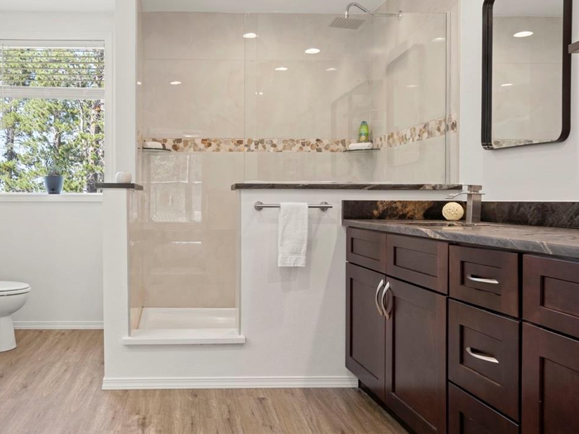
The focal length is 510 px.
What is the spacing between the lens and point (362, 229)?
252 centimetres

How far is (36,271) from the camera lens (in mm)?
3674

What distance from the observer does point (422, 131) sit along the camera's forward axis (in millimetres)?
3158

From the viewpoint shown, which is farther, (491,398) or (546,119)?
(546,119)

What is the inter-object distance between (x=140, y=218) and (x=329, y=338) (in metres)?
1.55

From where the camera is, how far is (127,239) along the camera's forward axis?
8.48 feet

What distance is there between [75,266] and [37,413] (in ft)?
5.55

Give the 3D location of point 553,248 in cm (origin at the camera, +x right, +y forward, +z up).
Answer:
(62, 133, -8)

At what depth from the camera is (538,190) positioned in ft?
7.45

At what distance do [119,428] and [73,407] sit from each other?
345 mm

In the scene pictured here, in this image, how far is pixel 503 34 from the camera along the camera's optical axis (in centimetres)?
248

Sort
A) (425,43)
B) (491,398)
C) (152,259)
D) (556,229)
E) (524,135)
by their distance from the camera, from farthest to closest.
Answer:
(152,259) > (425,43) > (524,135) > (556,229) > (491,398)

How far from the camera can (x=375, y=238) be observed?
238 centimetres

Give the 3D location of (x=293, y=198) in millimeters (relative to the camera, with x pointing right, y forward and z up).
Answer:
(12, 2680, 97)

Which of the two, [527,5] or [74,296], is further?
[74,296]

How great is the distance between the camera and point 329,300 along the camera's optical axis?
9.02ft

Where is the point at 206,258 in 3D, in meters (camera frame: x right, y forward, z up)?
(-0.63, 3.76, -0.31)

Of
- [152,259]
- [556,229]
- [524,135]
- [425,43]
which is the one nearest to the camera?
[556,229]

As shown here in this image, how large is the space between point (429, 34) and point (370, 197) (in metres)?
1.07

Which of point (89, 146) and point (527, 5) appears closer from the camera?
point (527, 5)

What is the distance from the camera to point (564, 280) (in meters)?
1.32

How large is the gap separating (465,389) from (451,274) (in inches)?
14.2

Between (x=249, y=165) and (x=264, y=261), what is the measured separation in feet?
4.13
